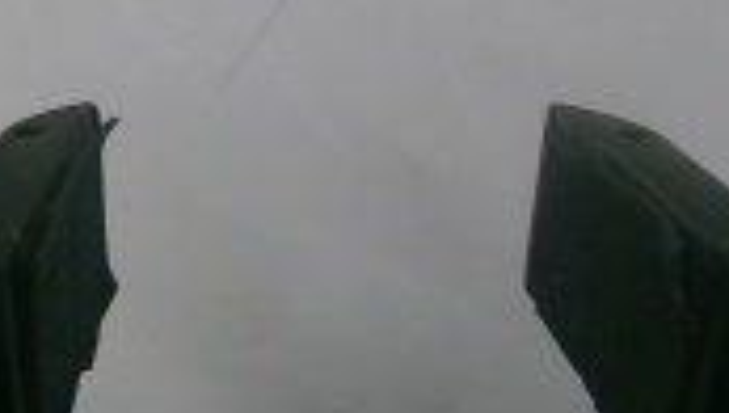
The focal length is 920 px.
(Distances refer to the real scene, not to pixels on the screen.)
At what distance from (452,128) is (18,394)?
4.41 inches

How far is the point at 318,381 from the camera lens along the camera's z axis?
0.146 m

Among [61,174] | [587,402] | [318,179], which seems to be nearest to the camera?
[61,174]

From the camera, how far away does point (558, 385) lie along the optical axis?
0.144m

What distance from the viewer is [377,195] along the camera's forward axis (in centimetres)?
16.4

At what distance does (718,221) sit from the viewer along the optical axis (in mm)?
80

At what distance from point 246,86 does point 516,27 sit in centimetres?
5.4

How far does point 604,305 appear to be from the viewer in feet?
0.294

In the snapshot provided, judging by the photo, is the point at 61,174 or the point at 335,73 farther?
the point at 335,73

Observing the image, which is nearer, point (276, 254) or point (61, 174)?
point (61, 174)

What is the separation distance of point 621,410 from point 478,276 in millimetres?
68

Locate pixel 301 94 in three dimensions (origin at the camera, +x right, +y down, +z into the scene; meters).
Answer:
(-0.013, -0.022, 0.177)

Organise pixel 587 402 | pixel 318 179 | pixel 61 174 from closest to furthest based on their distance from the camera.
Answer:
pixel 61 174
pixel 587 402
pixel 318 179

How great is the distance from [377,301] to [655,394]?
7.5 cm

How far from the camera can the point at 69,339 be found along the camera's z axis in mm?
81

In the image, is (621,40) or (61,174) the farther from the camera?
(621,40)

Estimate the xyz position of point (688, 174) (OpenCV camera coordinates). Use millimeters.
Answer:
(29, -3, 88)

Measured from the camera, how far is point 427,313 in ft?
0.497

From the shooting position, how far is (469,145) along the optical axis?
16.8 cm

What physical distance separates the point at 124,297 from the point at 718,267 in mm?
107

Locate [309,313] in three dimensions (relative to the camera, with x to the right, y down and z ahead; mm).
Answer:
(-9, 18, 153)

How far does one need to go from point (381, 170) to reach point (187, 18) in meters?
0.057

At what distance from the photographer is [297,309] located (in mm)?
153
